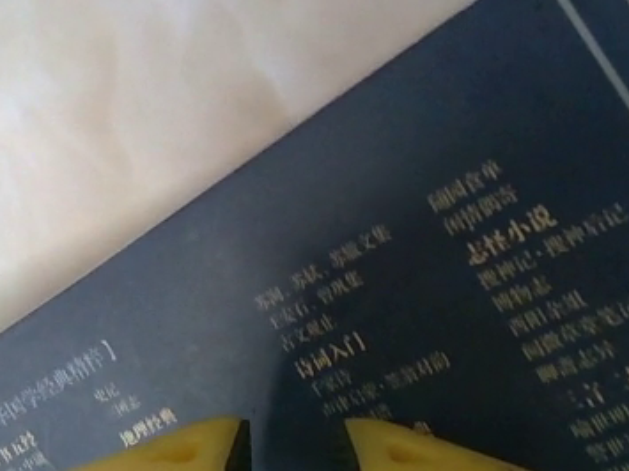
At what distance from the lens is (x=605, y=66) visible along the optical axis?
77mm

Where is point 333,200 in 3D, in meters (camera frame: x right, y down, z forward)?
(0.002, -0.005, 0.091)

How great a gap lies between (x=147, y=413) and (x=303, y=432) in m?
0.025

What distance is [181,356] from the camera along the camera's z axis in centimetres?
10.3

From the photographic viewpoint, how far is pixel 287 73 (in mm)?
95

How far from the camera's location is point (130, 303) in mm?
104

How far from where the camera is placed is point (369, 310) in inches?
3.62

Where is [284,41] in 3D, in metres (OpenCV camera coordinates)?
(-0.004, -0.027, 0.094)

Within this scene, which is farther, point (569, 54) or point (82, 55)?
point (82, 55)

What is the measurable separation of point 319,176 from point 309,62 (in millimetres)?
16

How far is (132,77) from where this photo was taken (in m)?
0.104

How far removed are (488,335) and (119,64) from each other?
66 mm

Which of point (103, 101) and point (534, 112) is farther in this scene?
point (103, 101)

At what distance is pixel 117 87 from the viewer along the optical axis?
4.13 inches

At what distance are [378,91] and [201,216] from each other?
31mm

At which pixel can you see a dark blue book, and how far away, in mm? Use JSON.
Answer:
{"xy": [468, 340], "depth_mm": 89}

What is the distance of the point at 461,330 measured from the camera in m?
0.088
